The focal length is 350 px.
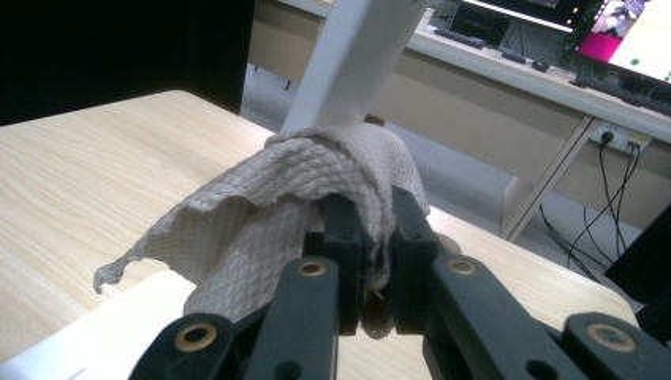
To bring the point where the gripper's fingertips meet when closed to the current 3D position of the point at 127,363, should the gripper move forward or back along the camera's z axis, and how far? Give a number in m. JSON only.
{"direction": "forward", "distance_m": 0.123}

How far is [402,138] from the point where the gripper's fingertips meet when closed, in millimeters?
2374

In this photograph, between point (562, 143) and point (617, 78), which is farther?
point (617, 78)

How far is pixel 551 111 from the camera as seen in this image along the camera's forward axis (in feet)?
4.508

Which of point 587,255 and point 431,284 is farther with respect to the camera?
point 587,255

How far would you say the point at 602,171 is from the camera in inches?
54.24

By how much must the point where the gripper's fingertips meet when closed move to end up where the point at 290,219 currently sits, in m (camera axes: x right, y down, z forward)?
(-0.022, 0.002, -0.014)

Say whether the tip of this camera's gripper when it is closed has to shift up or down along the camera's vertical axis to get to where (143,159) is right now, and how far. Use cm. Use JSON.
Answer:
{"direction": "up", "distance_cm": 4.8}

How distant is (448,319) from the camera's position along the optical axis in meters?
0.061

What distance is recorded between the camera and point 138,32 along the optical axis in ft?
3.383

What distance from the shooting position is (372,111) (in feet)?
5.593

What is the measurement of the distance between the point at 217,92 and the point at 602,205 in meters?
1.670

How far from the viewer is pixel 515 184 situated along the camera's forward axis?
6.364 feet

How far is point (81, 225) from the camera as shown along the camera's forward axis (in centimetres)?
33.8

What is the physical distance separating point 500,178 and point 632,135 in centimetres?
101.3

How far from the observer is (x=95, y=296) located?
0.928ft

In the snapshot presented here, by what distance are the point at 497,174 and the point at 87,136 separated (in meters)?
2.330

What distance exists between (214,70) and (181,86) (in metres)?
0.150

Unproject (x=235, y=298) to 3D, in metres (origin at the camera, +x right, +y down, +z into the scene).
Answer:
(-0.027, 0.030, 0.094)

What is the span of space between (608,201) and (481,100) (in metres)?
0.659

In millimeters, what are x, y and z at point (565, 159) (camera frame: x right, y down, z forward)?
(954, -129, 1414)

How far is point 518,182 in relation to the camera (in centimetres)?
188.2

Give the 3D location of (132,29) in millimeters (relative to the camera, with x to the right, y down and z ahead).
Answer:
(-602, -478, 1014)

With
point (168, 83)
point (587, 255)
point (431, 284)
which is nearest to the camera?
point (431, 284)

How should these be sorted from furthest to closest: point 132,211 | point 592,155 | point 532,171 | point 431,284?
point 532,171
point 592,155
point 132,211
point 431,284

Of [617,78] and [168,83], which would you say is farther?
[617,78]

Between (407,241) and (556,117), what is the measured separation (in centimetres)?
159.9
